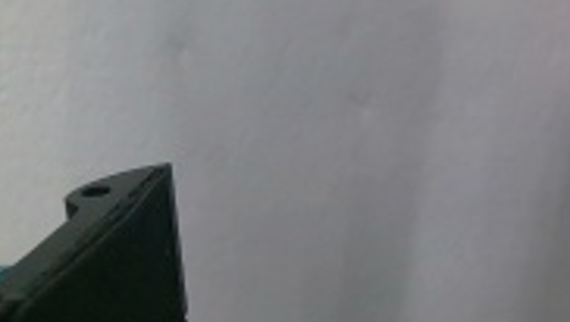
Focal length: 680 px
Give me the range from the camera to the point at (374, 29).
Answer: approximately 15.8 centimeters
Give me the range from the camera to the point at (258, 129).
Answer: approximately 17.1 centimeters
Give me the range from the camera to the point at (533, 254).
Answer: approximately 15.8 centimeters
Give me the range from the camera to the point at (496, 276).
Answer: approximately 16.2 centimeters
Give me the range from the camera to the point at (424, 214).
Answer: approximately 16.3 centimeters
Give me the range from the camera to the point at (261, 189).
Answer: approximately 17.4 centimeters
